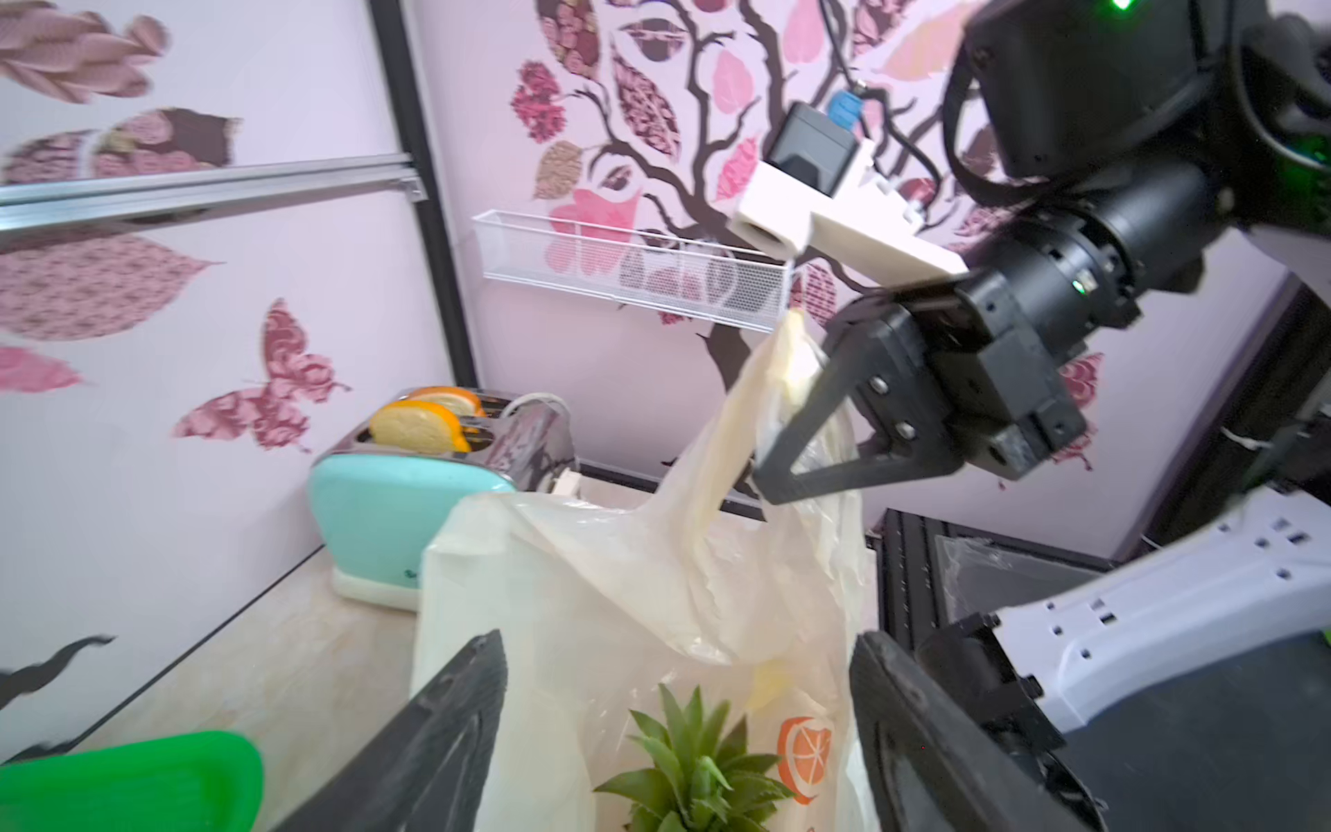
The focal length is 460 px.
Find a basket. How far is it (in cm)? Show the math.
Location: (709, 281)
Endpoints: (477, 237), (788, 296)
Apparent size = sqrt((788 - 477)**2 + (296 - 237)**2) = 317 px
Real size ~ 46.5 cm
Distance = focal length * real size / apparent size = 460 * 46.5 / 317 = 67.5 cm
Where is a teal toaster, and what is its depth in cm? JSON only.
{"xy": [385, 495], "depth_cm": 47.1}
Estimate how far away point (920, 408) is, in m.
0.18
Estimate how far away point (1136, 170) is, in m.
0.17
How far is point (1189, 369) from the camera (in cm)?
49.6
